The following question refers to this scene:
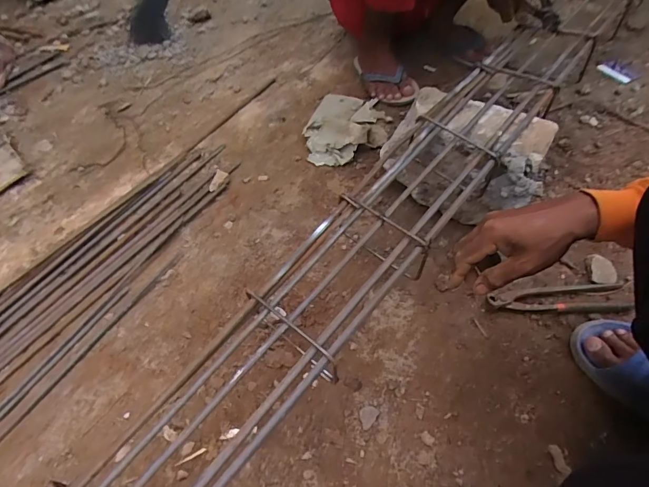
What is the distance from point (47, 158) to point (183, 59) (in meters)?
0.443

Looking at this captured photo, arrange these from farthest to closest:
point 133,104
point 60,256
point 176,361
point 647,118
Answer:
point 133,104, point 647,118, point 60,256, point 176,361

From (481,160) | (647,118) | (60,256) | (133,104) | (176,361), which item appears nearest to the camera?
(481,160)

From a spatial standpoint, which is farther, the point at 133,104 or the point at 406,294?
the point at 133,104

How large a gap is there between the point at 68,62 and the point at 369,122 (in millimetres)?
919

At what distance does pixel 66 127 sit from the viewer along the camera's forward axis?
98.0 cm

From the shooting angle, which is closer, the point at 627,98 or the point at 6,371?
the point at 6,371

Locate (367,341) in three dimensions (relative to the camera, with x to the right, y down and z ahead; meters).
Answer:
(0.070, 0.157, 0.624)

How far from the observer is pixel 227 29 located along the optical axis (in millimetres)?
1150

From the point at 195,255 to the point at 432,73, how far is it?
74.9 cm

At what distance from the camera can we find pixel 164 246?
77.8cm

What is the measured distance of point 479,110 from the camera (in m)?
0.627

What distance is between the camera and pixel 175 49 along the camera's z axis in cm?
111.3

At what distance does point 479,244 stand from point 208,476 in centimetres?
35.0

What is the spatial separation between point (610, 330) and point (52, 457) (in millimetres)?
841

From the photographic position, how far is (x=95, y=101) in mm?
1028

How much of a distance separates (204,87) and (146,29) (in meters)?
0.353

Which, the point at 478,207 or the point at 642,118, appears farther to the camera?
the point at 642,118

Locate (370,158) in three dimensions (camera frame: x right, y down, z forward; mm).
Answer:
(100, -186, 853)

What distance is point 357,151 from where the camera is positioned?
84.8 centimetres

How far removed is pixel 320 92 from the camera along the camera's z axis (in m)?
1.001

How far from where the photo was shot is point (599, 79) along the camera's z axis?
95.2 cm

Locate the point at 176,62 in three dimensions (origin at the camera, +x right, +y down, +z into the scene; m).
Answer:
(-0.413, -0.502, 1.085)
